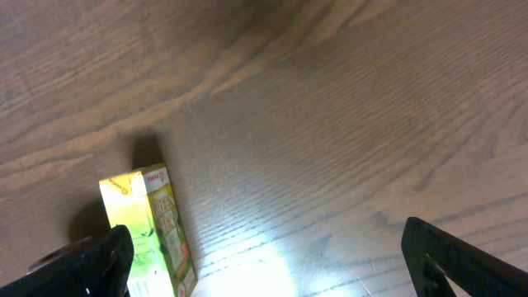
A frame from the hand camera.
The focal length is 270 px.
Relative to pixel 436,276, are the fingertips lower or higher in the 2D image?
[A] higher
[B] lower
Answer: A
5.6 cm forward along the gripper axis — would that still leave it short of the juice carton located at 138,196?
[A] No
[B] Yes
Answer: B
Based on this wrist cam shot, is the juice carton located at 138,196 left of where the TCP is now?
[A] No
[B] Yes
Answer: B
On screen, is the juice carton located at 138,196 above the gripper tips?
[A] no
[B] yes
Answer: B
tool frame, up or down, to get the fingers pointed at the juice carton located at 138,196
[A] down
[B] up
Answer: A
